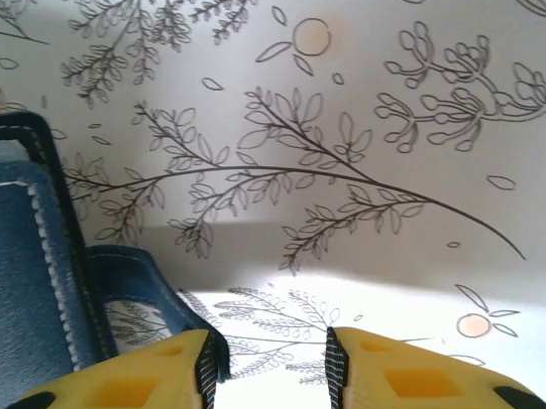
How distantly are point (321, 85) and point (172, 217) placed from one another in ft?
0.186

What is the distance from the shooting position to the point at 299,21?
9.3 centimetres

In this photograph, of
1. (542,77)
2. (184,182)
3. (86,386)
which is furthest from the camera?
(184,182)

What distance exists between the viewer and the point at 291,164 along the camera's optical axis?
0.105m

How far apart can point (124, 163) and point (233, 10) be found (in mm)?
52

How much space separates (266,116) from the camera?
102 millimetres

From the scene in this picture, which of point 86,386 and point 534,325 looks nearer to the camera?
point 86,386

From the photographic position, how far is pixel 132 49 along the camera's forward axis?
102 mm

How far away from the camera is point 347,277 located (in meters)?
0.113

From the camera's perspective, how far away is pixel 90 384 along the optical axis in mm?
67

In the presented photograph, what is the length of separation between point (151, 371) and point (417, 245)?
0.073 metres

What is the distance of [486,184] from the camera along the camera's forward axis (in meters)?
0.099

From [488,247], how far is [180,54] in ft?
0.311

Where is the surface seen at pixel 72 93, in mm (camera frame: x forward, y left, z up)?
(109, 57, 31)

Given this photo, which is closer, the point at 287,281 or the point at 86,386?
the point at 86,386

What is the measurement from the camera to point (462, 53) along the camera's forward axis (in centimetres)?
9.0

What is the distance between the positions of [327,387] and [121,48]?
0.117 meters

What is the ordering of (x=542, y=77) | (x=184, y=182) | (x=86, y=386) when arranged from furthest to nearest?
1. (x=184, y=182)
2. (x=542, y=77)
3. (x=86, y=386)

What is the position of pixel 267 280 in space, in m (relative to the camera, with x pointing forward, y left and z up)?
(0.117, 0.002, -0.023)

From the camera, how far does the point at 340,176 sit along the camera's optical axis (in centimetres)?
10.4

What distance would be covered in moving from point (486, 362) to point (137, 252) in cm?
10.8

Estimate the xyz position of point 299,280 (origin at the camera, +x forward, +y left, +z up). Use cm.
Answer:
(11.6, -0.8, -2.2)
